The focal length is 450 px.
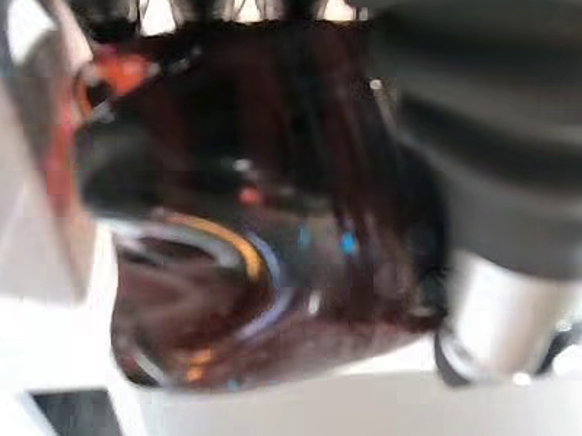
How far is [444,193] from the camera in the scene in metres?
0.076

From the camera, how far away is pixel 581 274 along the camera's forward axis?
0.220ft

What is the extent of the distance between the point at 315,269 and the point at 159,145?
0.041 meters

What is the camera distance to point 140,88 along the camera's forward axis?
0.311 ft

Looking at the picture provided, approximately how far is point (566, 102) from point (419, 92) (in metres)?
0.019

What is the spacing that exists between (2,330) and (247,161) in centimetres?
10.0

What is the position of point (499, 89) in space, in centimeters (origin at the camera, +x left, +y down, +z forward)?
(-2.5, -1.5, 6.0)

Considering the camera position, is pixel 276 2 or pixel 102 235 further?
pixel 102 235

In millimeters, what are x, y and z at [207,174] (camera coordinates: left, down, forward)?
(17, -9, 92)

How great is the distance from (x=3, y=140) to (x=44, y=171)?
0.45 inches

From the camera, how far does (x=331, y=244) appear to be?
0.096 m

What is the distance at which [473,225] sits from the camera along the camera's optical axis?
0.072m

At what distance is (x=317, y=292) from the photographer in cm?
9.7

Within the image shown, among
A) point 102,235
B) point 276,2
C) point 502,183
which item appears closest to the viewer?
point 502,183

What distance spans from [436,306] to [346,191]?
1.19 inches

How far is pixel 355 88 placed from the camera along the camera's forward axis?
9.6 cm

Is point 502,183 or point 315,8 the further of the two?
point 315,8

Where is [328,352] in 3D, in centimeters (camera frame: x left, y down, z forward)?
(-0.8, 3.0, 10.1)

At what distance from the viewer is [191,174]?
0.302 ft

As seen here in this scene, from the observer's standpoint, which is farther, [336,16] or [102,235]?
[102,235]

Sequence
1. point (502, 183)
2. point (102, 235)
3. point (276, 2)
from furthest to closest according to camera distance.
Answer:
point (102, 235), point (276, 2), point (502, 183)

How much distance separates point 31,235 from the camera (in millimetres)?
112
